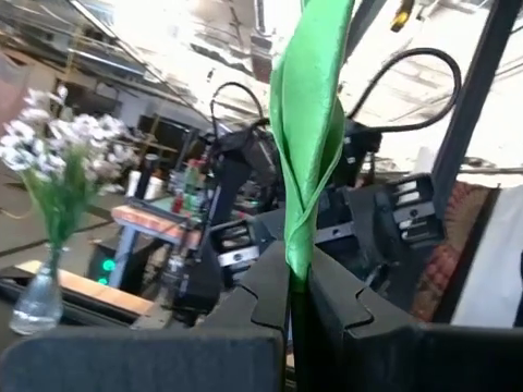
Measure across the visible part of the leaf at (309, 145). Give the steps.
Real span ≈ 1.6 cm
Endpoints: (276, 142), (341, 148)
Apparent span = √((341 - 276)² + (148 - 142)²) = 65 px
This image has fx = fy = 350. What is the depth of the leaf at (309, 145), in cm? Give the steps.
Depth = focal length × real span / apparent span = 350 × 1.6 / 65 = 8.6 cm
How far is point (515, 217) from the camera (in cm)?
254.3
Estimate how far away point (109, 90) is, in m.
5.37
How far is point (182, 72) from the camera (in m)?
5.34
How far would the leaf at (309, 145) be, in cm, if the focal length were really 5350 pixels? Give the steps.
Depth = focal length × real span / apparent span = 5350 × 1.6 / 65 = 131.7 cm
